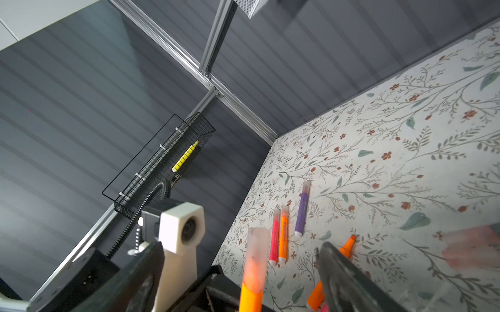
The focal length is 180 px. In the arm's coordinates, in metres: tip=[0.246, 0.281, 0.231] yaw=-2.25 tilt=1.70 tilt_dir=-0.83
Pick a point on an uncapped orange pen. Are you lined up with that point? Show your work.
Uncapped orange pen: pixel (348, 247)
Spot straight below the gripper: below the image
Error right in the image ≈ 0.010 m
Error up in the image ≈ 0.144 m
Image right, in the arm's axes = (cos(yaw), sin(yaw)) = (cos(-2.25), sin(-2.25)) = (-0.628, -0.778)
Image up, in the arm's axes = (-sin(yaw), cos(yaw)) = (0.778, -0.628)
Move = error right × image right + error up × image up = 0.010 × (-0.628, -0.778) + 0.144 × (0.778, -0.628) = (0.106, -0.098) m
Target = tip + move = (0.246, 0.281) + (0.106, -0.098) = (0.352, 0.183) m
Length of the move = √(0.106² + (-0.098)²) = 0.144 m
Lined up (within 0.02 m)? 0.144 ≥ 0.02, so no
